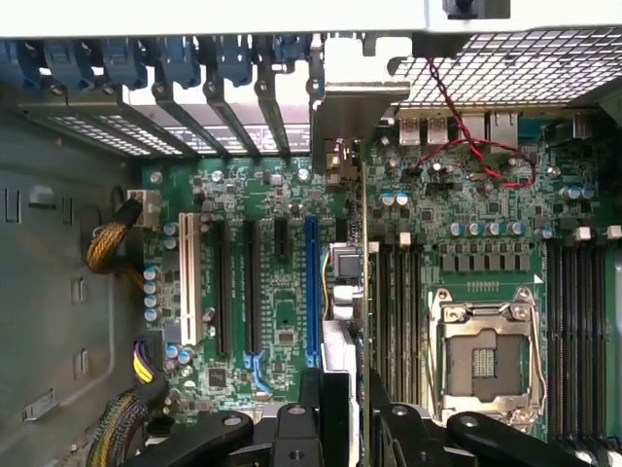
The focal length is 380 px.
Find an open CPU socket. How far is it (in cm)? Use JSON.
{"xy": [482, 361], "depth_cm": 26.0}
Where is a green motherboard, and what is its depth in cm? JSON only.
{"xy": [282, 331], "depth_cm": 26.1}
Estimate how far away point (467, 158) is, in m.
0.259
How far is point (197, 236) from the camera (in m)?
0.256
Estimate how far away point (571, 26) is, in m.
0.109
